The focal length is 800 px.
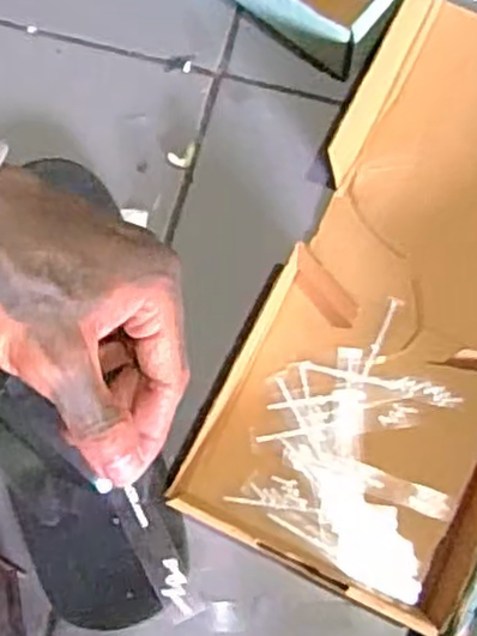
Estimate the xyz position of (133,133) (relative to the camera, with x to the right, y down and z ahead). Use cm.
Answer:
(-6.6, -11.7, 51.2)

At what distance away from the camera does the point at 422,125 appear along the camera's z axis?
1.622 ft

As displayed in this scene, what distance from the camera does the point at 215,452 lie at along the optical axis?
0.46m

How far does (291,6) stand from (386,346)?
21.3 cm

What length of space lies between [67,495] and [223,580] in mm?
98

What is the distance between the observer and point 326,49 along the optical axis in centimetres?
49.0

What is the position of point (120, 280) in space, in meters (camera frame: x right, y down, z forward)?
(-0.043, -0.014, 0.296)

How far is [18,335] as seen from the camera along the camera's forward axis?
0.28 m

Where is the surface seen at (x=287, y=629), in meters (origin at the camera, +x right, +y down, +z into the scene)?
(0.027, 0.172, 0.438)

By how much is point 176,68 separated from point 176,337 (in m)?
0.26

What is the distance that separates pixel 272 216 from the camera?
0.49 metres

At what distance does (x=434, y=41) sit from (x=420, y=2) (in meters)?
0.03

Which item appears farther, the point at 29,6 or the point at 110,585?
the point at 29,6

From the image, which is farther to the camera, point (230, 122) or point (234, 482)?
point (230, 122)

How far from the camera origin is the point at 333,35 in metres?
0.47

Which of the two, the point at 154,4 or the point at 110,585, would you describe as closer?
the point at 110,585

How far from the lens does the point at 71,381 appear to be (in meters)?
0.29

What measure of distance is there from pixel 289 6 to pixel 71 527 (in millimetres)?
330

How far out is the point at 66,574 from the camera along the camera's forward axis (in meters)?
0.44

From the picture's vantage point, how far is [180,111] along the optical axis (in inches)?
20.14

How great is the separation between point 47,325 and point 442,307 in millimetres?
273
